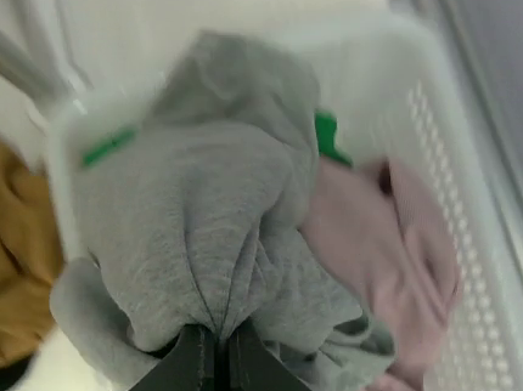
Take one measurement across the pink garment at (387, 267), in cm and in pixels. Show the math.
True size ≈ 15.8 cm
Edge pixels: (353, 169), (424, 372)
Size in pixels = sqrt((424 - 353)^2 + (372 - 169)^2) = 215 px
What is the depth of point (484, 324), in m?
0.310
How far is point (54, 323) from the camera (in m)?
0.393
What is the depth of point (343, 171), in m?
0.325
